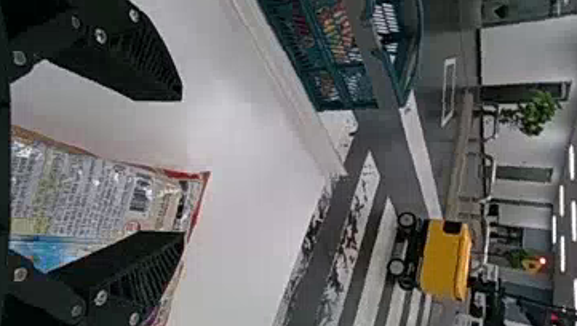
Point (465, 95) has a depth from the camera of 786 centimeters.
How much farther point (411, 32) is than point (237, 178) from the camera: 17 centimeters.
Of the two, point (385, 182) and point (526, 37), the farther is point (526, 37).
